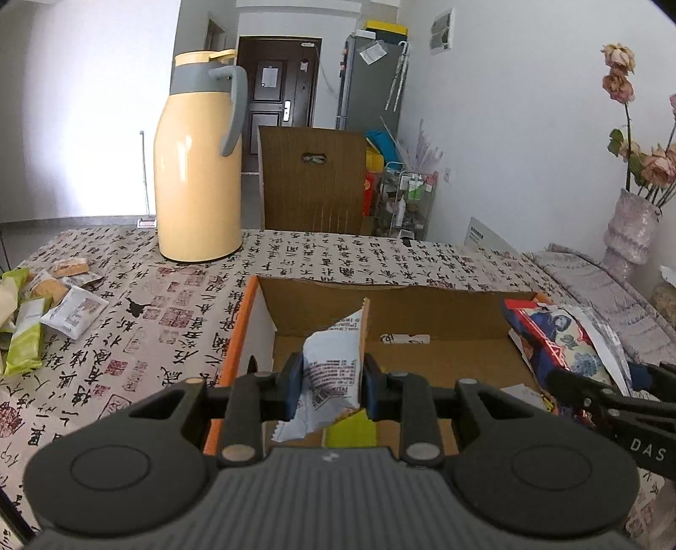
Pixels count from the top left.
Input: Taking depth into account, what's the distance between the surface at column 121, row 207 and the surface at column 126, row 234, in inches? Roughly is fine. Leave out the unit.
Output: 96
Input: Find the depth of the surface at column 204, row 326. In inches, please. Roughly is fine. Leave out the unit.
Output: 12
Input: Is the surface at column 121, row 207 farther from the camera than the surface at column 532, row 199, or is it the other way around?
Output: surface at column 121, row 207
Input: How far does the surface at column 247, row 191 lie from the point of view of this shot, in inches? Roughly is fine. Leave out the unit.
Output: 121
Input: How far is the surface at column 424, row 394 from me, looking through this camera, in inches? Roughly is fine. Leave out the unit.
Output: 3
